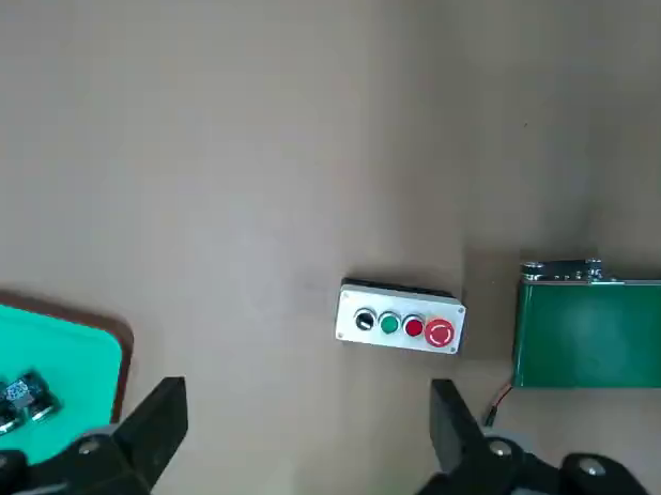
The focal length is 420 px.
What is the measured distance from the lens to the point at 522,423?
25.97 inches

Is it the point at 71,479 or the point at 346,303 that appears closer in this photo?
the point at 71,479

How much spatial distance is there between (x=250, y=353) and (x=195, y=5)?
500mm

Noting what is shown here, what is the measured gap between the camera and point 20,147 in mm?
591

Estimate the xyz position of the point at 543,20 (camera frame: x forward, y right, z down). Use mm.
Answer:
(554, 288, -306)

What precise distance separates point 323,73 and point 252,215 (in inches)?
8.71

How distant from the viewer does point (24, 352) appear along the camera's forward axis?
2.096ft

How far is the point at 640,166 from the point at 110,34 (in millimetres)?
763

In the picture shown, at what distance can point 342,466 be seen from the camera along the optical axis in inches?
26.60

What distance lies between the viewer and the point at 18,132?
23.11 inches

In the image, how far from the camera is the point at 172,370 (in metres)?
0.650

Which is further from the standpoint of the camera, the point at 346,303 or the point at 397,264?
the point at 397,264

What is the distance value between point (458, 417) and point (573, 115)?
60.3 centimetres

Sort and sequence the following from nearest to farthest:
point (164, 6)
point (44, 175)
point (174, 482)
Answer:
point (164, 6), point (44, 175), point (174, 482)

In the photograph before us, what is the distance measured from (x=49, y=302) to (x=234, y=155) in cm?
36.5

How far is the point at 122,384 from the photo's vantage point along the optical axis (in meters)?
0.651

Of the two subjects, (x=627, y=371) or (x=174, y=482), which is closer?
(x=627, y=371)

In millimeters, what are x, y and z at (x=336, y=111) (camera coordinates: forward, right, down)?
(578, 8, -189)

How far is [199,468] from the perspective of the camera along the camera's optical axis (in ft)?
2.230

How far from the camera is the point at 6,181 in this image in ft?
1.966

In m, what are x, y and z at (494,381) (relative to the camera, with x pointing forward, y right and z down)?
(0.647, 0.259, 0.211)

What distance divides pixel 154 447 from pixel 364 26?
574 millimetres

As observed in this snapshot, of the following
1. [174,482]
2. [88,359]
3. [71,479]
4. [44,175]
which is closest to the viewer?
[71,479]
